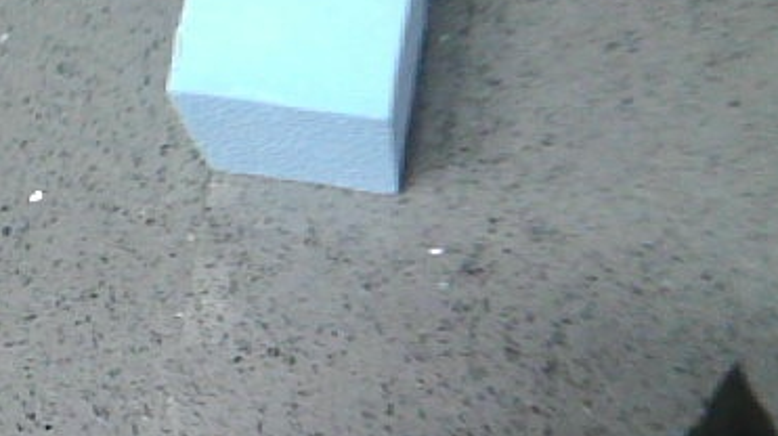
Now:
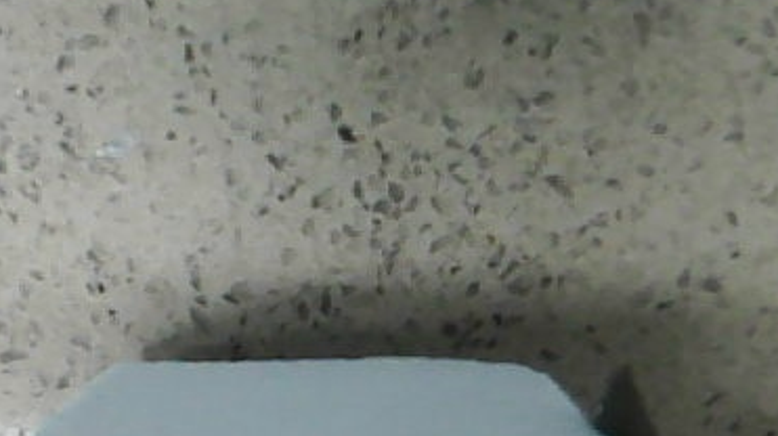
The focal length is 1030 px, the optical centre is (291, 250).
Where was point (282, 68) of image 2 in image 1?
out of view
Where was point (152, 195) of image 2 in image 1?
out of view
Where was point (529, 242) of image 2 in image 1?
out of view
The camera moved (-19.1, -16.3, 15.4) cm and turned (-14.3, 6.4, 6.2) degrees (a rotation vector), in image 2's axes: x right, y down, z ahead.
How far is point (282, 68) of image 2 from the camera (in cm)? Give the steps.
In image 1: out of view, so can't triangulate
Depth ≈ 15.4 cm
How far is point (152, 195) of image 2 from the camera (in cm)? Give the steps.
In image 1: out of view, so can't triangulate
Depth ≈ 15.4 cm
